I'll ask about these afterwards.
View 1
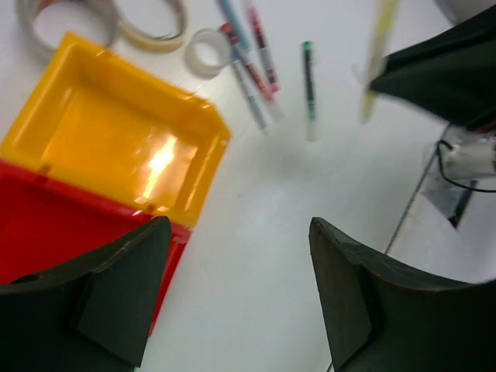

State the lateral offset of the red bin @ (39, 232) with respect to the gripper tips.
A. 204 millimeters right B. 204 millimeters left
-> B.
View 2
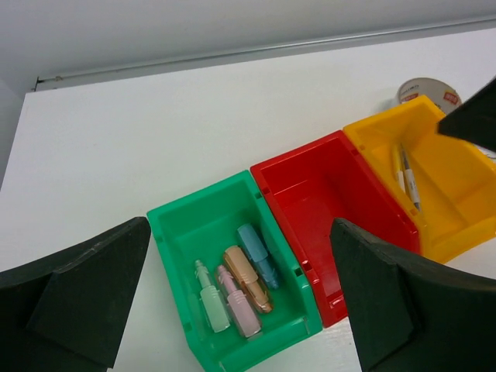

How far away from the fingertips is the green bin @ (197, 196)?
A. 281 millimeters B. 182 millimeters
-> B.
